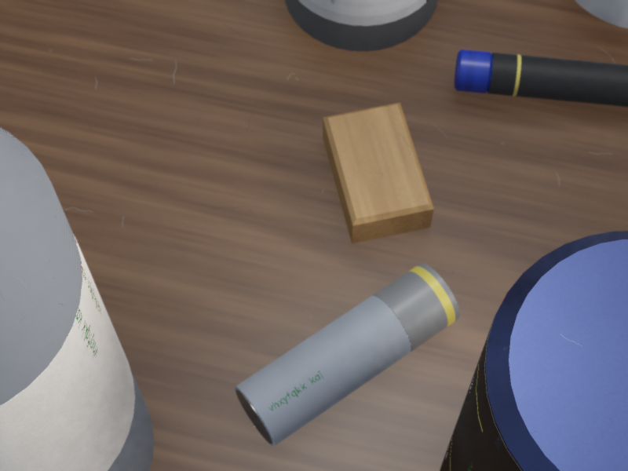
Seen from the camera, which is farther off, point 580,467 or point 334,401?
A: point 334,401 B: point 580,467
A: point 334,401
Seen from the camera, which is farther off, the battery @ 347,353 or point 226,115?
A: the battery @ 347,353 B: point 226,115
B: point 226,115
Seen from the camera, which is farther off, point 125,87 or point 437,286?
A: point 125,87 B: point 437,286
A: point 125,87
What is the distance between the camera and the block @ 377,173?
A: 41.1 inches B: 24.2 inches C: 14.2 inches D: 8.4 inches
C: 14.2 inches
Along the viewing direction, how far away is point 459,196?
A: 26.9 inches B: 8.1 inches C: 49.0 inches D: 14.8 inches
D: 14.8 inches
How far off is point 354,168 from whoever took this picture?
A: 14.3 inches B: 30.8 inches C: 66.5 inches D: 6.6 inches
A: 14.3 inches
